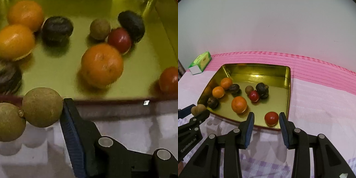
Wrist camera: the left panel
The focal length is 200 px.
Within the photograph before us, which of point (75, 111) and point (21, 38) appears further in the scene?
point (21, 38)

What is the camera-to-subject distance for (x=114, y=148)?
8.4 cm

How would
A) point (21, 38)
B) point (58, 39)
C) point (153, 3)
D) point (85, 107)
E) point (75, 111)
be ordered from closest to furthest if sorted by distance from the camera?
point (75, 111), point (85, 107), point (21, 38), point (58, 39), point (153, 3)

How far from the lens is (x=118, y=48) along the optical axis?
221 mm

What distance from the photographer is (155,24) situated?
0.904ft

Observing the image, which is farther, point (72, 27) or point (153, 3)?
point (153, 3)

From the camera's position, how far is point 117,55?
0.636ft

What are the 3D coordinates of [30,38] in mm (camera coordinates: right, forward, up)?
(-57, 190, 50)

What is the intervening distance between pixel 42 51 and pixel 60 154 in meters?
0.112

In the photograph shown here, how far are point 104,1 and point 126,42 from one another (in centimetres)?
8.8

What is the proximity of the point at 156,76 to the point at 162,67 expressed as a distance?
0.056ft

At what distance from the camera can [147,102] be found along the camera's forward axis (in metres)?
0.165

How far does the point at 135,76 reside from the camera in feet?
0.755

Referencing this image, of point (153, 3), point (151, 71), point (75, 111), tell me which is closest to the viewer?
point (75, 111)

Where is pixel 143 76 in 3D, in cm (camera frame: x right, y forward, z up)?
(6.5, 23.3, 1.2)

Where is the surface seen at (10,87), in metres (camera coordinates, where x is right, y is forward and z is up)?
(-0.069, 0.172, 0.000)

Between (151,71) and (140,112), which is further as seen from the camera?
(151,71)

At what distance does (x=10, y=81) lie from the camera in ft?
0.554

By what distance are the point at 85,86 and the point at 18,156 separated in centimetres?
9.5

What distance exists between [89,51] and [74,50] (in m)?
0.038

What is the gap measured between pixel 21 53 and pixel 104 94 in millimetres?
94

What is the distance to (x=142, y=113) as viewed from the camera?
200 mm

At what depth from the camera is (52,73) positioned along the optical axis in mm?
207
